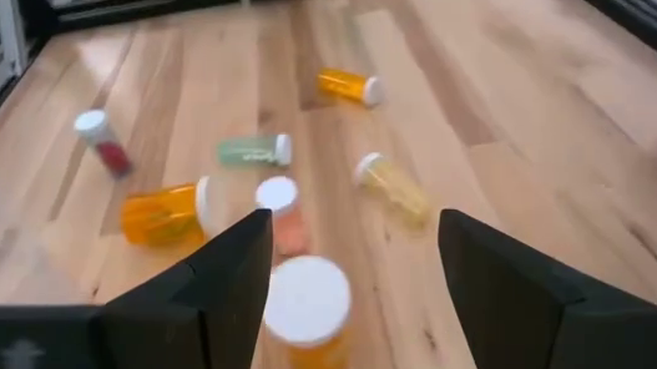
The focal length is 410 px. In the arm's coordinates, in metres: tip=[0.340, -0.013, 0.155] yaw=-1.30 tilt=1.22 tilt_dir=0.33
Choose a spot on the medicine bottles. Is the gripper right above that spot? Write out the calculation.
Medicine bottles: at (162, 212)
Spot straight below the gripper: below the picture
Gap right in the picture ≈ -0.141 m
Gap up in the picture ≈ 0.124 m
Picture right, in the arm's axes = (cos(yaw), sin(yaw)) = (cos(-1.30), sin(-1.30)) = (0.267, -0.964)
Picture up, in the arm's axes = (-sin(yaw), cos(yaw)) = (0.964, 0.267)
Move = gap right · picture right + gap up · picture up = -0.141 · (0.267, -0.964) + 0.124 · (0.964, 0.267) = (0.082, 0.169) m
Goal = tip + move = (0.340, -0.013) + (0.082, 0.169) = (0.422, 0.156) m
Length of the move = √(0.082² + 0.169²) = 0.188 m
Lined up (within 0.02 m)? 0.188 ≥ 0.02, so no
